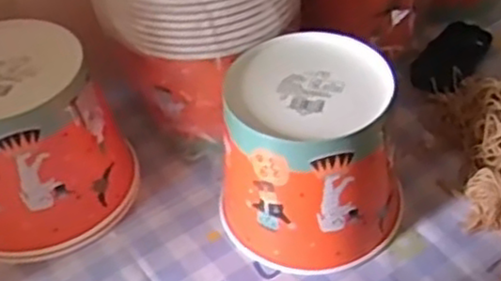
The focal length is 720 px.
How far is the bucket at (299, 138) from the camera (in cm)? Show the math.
Opposite edges: (306, 31), (306, 276)
Real span ≈ 20.2 cm
Span in the image = 276 − 31 = 245 px
Distance from the camera = focal length × real span / span in the image = 720 × 20.2 / 245 = 59.4 cm
